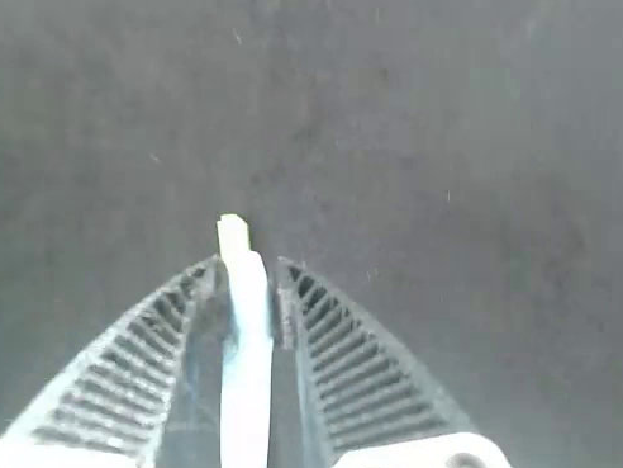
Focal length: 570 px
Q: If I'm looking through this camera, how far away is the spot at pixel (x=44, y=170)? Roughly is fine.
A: 10 in
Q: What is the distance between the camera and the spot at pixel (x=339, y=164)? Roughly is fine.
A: 11 in
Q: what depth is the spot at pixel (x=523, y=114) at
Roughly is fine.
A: 11 in
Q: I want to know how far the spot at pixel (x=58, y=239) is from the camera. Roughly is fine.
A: 10 in
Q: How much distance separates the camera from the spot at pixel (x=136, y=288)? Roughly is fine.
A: 10 in
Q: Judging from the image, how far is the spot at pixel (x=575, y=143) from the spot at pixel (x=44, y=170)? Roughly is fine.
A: 10 in
